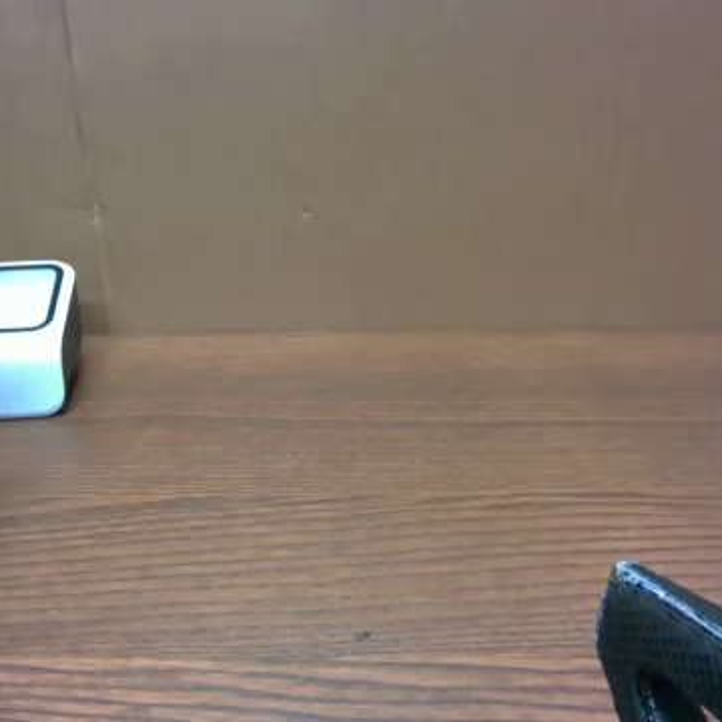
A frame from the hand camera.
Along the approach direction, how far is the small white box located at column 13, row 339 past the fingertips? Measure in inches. 14.7 in
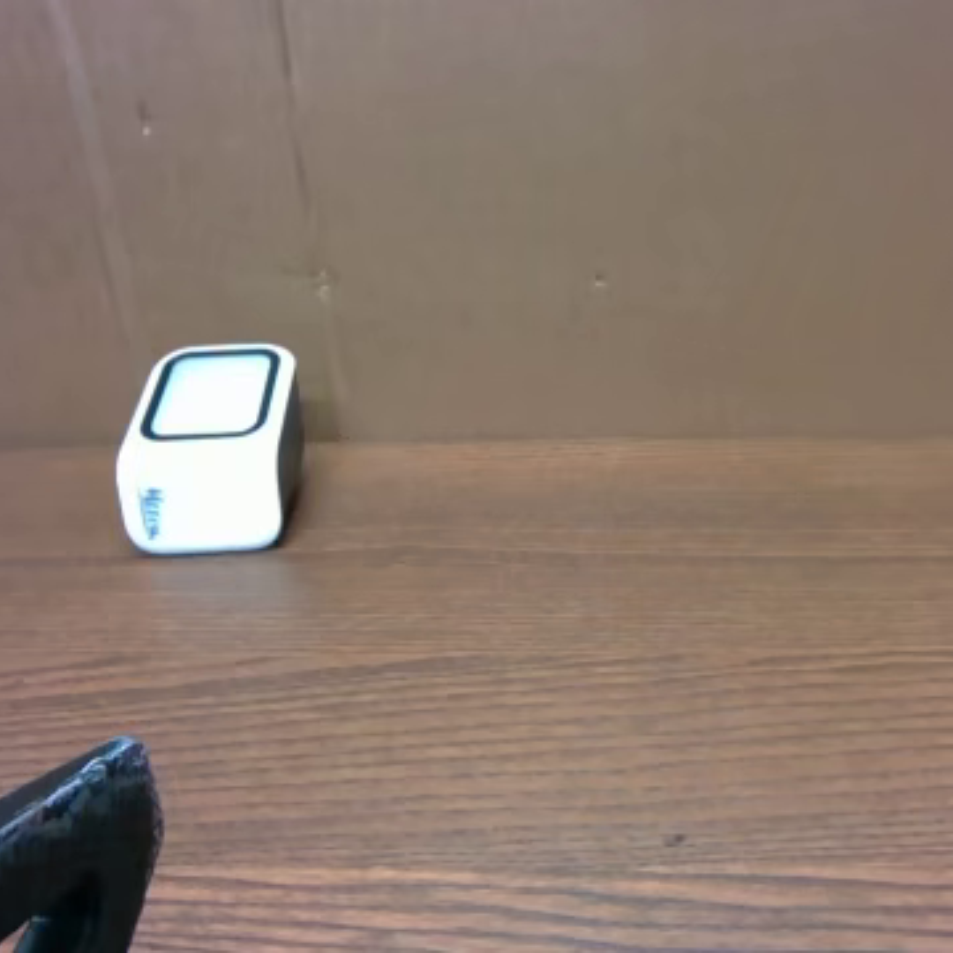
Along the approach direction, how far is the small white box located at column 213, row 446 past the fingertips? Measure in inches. 14.8 in
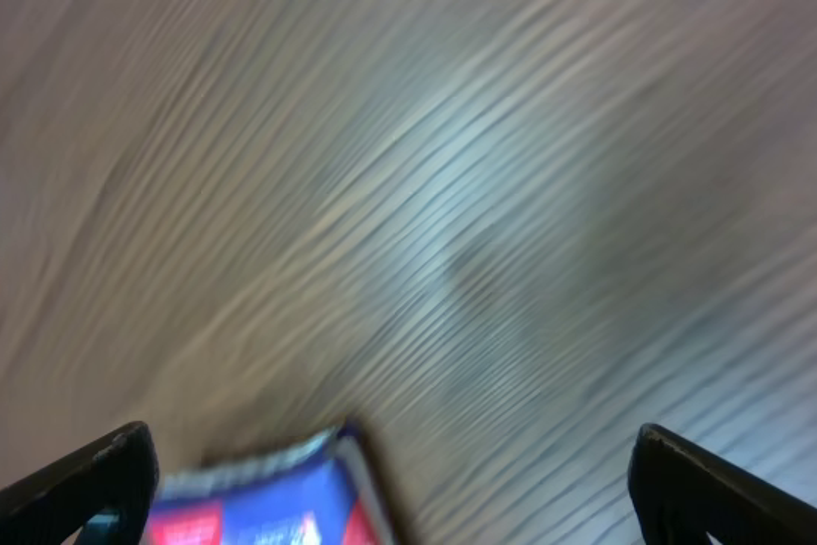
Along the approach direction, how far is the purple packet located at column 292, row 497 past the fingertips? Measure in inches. 4.1 in
